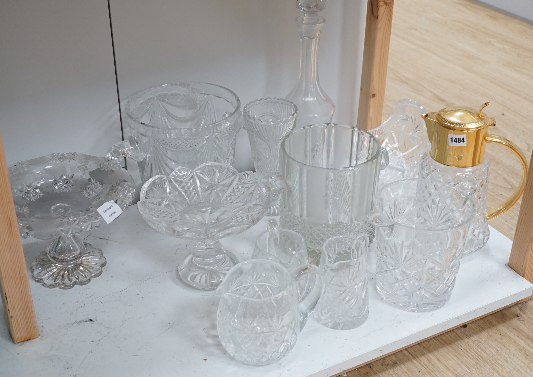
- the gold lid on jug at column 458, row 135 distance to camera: 143 centimetres
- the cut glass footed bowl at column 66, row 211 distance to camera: 143 centimetres
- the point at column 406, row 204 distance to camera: 145 centimetres
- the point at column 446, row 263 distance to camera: 138 centimetres
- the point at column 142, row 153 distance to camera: 151 centimetres
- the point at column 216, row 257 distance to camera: 146 centimetres
